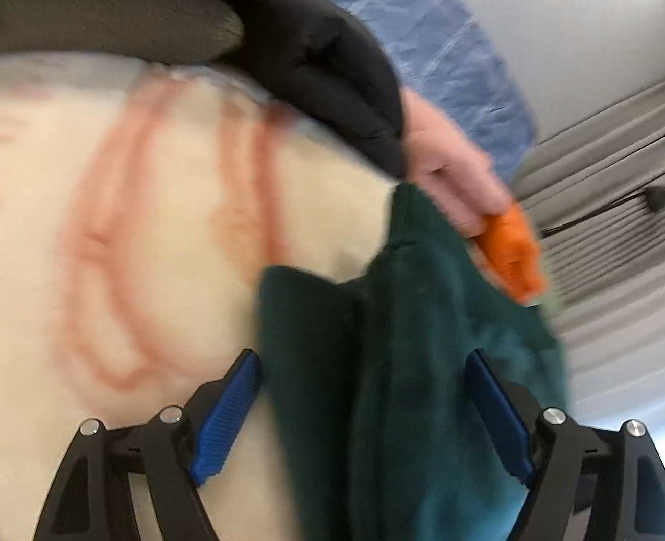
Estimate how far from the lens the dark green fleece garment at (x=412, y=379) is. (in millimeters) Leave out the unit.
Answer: 101
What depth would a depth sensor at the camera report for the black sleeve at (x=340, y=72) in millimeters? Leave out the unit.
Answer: 198
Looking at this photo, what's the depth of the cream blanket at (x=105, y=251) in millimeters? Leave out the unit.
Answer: 96
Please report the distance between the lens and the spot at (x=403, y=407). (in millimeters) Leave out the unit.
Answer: 96
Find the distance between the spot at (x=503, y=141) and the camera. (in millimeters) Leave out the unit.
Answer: 1059
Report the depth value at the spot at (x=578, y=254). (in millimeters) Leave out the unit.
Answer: 1107
